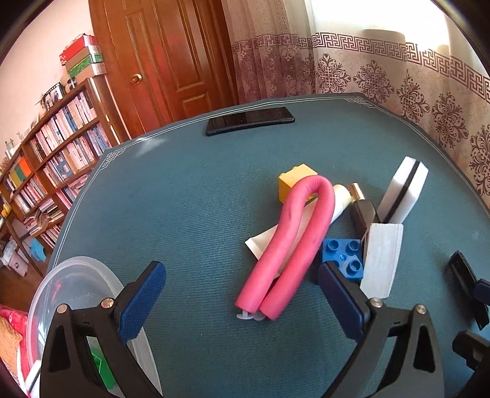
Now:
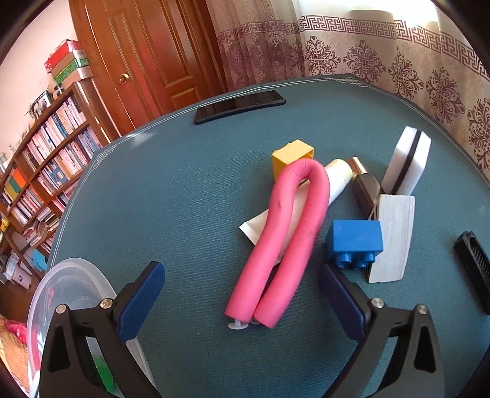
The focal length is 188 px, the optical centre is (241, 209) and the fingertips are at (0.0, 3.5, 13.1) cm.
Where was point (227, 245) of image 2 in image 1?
[232, 256]
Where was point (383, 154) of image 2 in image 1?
[383, 179]
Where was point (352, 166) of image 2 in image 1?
[352, 191]
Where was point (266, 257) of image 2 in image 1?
[274, 259]
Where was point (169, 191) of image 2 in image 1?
[178, 199]
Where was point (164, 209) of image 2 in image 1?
[173, 216]
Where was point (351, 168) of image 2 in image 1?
[350, 193]
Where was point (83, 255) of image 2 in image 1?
[89, 253]
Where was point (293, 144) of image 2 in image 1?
[299, 168]
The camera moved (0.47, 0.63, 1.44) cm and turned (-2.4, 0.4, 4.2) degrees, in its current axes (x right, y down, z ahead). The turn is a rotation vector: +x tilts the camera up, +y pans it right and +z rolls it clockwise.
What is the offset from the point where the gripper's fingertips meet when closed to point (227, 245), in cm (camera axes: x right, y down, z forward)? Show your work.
Same point in image 1: (232, 256)
Lens distortion: small
With the camera's turn undone = (232, 256) rotated by (2.4, -0.4, -4.2) degrees = (234, 248)
Shift in x = 234 − 227 = 7 px, too small to triangulate
Estimated depth ≈ 14.0 cm
Right of the camera = (x − centre x) × depth / focal length = (227 − 241) × 14.0 / 188 = -1.0 cm
Down from the camera = (y − centre y) × depth / focal length = (245 − 209) × 14.0 / 188 = 2.7 cm
Offset = (right, down, depth) − fingertips = (-1.0, 2.7, 14.0) − (0.0, 3.5, 13.1) = (-1.0, -0.8, 0.9) cm
Between the fingers? maybe
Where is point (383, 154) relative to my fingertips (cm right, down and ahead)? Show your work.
Same point in image 1: (383, 179)
Lens distortion: too large to triangulate
Estimated depth ≈ 16.2 cm
Right of the camera ≈ 16.0 cm
Down from the camera ≈ -6.2 cm
Offset = (right, down, depth) − fingertips = (16.0, -6.2, 16.2) − (0.0, 3.5, 13.1) = (16.0, -9.7, 3.1) cm
Between the fingers? no
